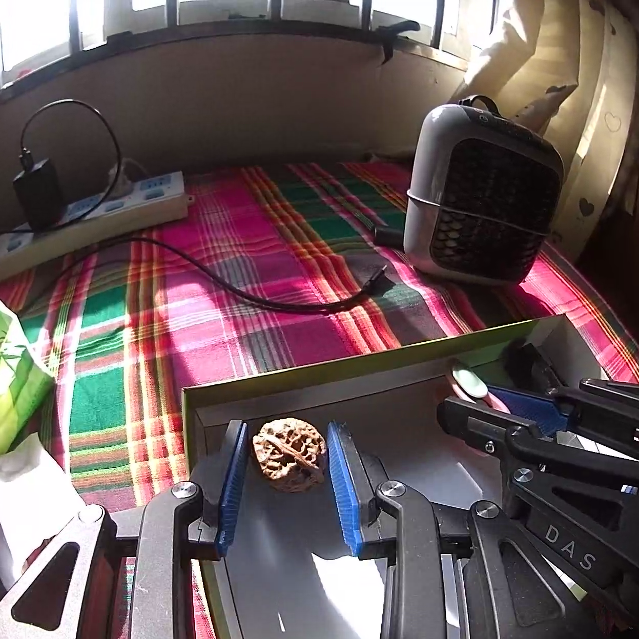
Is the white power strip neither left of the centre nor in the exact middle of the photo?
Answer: no
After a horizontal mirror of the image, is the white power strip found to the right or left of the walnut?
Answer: right
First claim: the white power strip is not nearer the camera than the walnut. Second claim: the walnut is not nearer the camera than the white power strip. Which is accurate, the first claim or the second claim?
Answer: the first claim
